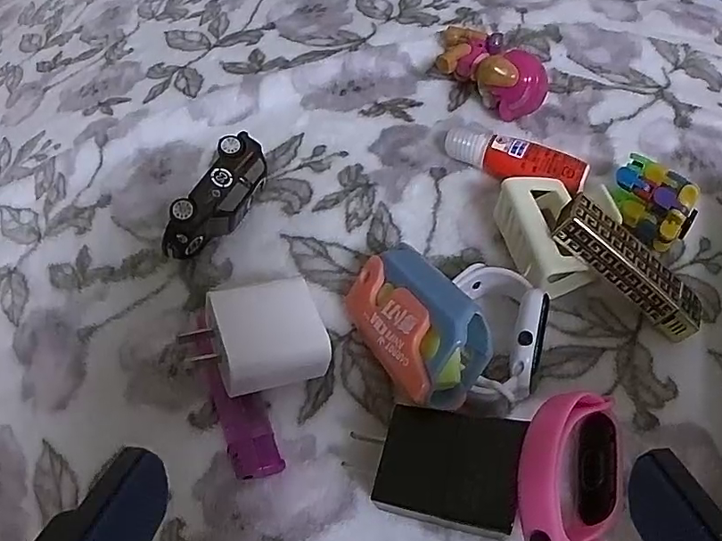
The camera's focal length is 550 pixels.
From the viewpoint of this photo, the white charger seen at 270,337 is 20.7 centimeters away.
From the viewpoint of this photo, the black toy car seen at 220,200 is 25.0 centimeters away.
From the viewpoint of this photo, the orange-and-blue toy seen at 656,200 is 23.1 centimeters away.
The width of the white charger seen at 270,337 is 4.5 centimeters.
